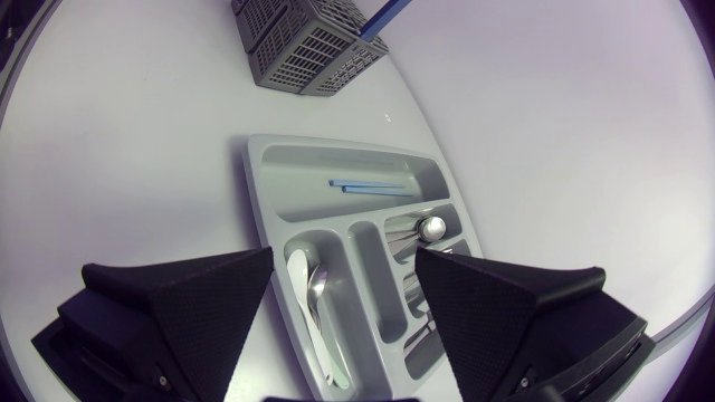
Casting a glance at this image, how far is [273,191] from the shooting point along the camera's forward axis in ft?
0.77

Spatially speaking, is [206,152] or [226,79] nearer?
[206,152]

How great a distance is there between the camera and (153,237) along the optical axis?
0.14 meters

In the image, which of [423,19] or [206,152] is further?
[423,19]

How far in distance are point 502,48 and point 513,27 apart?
88 mm

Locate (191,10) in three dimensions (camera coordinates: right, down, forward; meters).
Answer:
(-0.216, -0.247, 0.237)

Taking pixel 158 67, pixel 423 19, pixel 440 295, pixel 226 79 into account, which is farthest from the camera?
pixel 423 19

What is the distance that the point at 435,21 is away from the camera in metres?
0.67

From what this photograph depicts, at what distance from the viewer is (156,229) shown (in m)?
0.14

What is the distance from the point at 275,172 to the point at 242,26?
8.91 inches

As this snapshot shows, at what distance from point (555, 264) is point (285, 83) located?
0.78m

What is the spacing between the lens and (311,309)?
20.3cm

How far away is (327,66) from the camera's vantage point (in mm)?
281

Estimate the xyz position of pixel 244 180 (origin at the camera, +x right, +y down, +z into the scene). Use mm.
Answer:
(-94, -7, 219)

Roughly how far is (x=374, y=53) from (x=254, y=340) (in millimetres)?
340

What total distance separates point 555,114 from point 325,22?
64.4cm

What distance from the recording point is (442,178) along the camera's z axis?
436 mm

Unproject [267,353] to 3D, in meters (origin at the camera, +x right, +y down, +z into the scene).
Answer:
(-0.063, 0.131, 0.164)

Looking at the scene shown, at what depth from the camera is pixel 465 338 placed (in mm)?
60

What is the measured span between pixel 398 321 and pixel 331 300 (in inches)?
2.99

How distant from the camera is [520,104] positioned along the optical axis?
554 mm

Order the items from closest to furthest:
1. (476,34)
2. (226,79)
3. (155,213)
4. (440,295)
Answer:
(440,295)
(155,213)
(226,79)
(476,34)

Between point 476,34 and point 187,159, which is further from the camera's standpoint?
point 476,34
